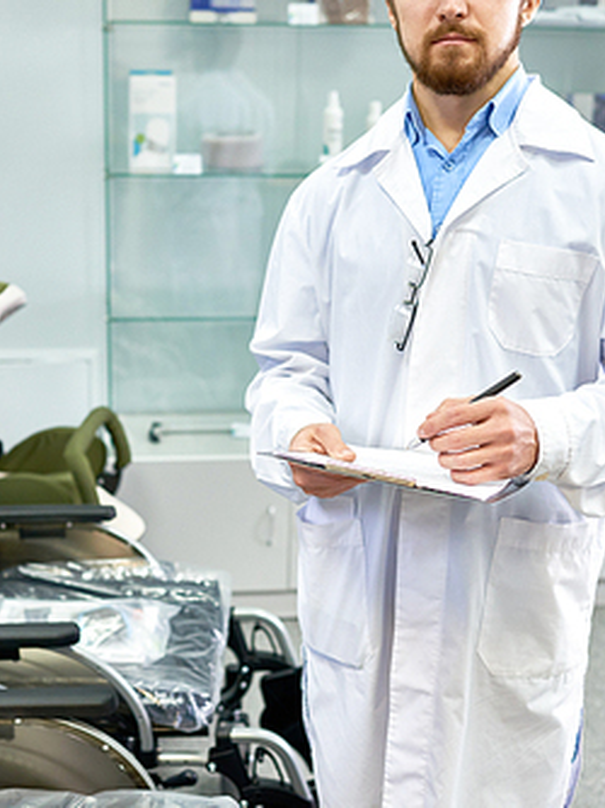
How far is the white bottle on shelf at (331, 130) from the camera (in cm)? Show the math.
Endpoints: (335, 90), (330, 158)
Real size: about 20.5 cm
Size in the image = sqrt((335 - 330)^2 + (158 - 90)^2) = 68 px
Focal length: about 1050 px
Depth = focal length * real size / size in the image = 1050 * 20.5 / 68 = 316.5 cm
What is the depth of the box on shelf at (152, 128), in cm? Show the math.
Endpoints: (153, 70), (151, 173)
Real size: about 30.9 cm
Size in the image = sqrt((153 - 151)^2 + (173 - 70)^2) = 103 px
Depth = focal length * real size / size in the image = 1050 * 30.9 / 103 = 315.0 cm
